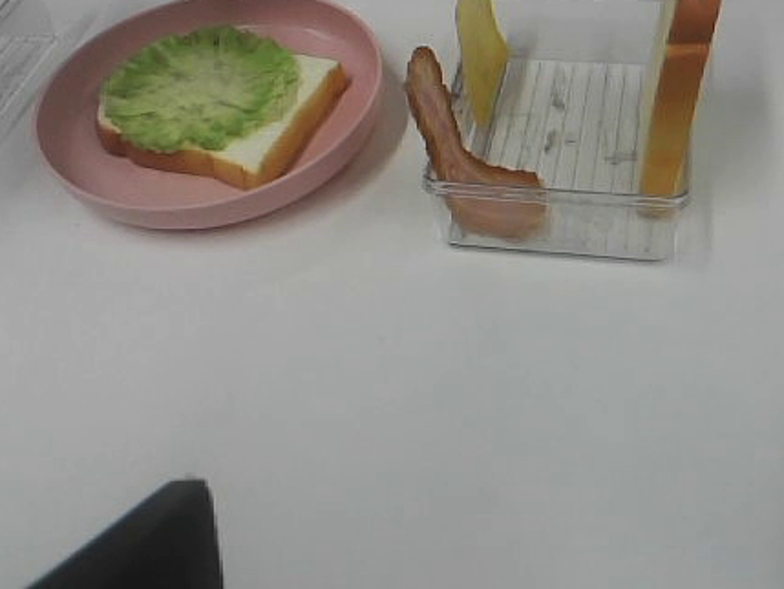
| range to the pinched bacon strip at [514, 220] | 18.3 inches |
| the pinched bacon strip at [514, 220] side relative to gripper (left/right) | Right |
